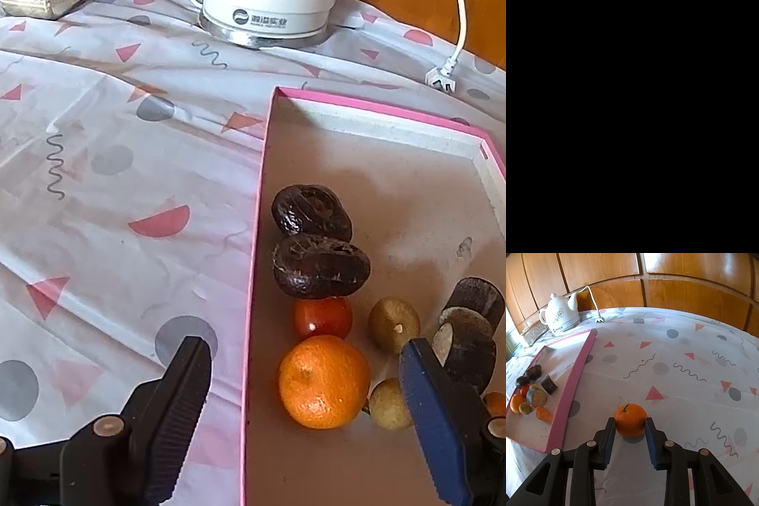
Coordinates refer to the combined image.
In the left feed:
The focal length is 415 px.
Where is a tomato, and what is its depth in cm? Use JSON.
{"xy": [323, 318], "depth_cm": 18.9}
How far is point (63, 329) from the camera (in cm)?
17.8
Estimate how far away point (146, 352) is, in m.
0.183
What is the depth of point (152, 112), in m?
0.298
